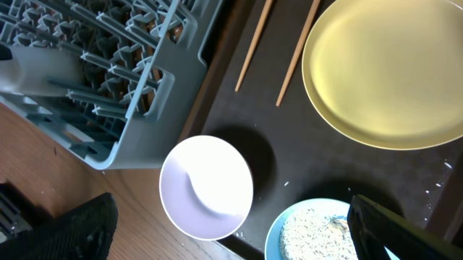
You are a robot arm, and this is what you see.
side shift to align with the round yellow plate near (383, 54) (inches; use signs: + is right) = 7
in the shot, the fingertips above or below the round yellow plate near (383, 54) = below
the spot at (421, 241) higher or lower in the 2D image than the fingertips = lower
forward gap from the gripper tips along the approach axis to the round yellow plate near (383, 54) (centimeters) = 20
